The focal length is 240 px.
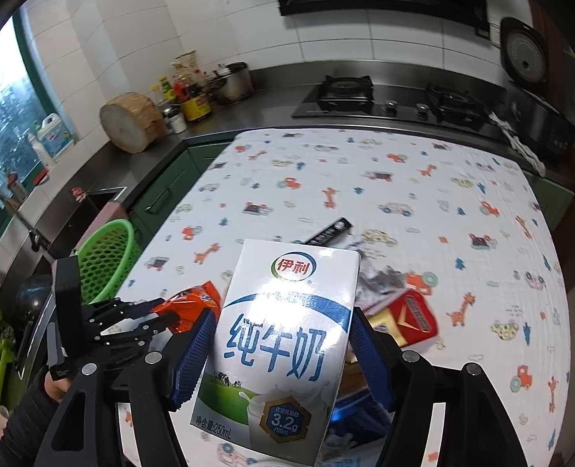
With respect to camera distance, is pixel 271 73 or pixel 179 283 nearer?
pixel 179 283

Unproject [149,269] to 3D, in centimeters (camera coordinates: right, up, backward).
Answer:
(-24.9, -6.1, -37.2)

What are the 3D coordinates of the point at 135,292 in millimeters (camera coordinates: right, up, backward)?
(-267, -100, -343)

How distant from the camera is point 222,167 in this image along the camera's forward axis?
54.2cm

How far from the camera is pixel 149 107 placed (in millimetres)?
712

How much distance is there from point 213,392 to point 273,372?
0.03 meters

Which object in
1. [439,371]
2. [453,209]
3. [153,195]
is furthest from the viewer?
[153,195]

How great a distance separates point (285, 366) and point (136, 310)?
25.5 cm

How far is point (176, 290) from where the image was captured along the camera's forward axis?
32.9 cm

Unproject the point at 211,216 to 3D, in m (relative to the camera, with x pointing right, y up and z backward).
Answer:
(-0.140, 0.032, -0.424)

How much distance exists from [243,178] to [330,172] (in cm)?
18.1

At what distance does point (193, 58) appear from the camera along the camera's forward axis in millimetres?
963

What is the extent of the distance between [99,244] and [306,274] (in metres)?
0.66

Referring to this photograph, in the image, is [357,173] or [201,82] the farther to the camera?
[201,82]

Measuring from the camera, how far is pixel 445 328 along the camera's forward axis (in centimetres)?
21.4

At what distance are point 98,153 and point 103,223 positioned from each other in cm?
62.3

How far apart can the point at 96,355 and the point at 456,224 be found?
0.49m

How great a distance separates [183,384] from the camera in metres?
0.06

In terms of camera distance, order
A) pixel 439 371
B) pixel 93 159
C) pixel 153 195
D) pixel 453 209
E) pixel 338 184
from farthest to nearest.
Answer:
pixel 93 159, pixel 153 195, pixel 338 184, pixel 453 209, pixel 439 371

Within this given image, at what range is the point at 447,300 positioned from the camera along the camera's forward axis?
23.4cm

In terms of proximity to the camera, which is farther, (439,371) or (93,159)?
(93,159)

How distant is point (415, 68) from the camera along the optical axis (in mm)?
733

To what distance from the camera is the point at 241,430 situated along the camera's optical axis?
7.3 cm
